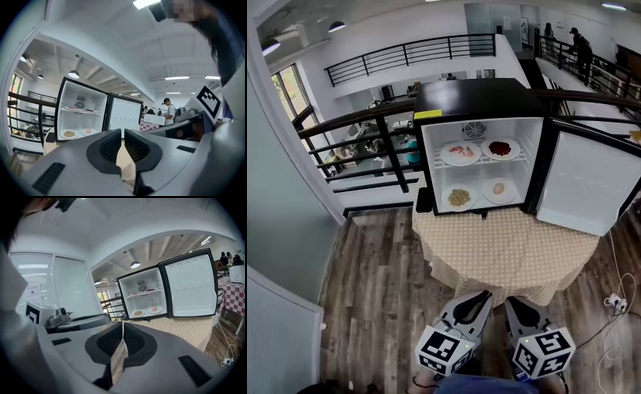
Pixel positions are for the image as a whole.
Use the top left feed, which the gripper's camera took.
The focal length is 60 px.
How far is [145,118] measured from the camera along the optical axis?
5.724ft

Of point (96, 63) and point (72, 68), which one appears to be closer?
point (96, 63)

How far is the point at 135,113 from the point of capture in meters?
0.66

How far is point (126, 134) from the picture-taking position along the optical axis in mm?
94

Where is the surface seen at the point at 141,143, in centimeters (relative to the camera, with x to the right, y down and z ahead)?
(2.4, 5.6, 6.0)

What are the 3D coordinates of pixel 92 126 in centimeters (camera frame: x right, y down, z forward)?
(-34.9, 33.7, 60.9)

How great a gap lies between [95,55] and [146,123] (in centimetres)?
223.9

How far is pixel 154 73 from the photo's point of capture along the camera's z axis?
3.39 metres

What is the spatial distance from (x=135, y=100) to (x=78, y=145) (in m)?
0.67

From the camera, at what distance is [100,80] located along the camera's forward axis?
4910mm

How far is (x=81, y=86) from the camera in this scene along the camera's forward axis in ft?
1.27

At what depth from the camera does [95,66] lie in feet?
10.94

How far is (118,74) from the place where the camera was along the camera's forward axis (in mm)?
1921

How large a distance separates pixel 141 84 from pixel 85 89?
10.206ft

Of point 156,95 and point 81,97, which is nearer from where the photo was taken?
point 81,97

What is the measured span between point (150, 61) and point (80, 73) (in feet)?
16.43

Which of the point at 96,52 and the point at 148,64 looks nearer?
the point at 96,52

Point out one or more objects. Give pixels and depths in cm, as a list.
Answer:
- fridge (81,116): 55.3 cm
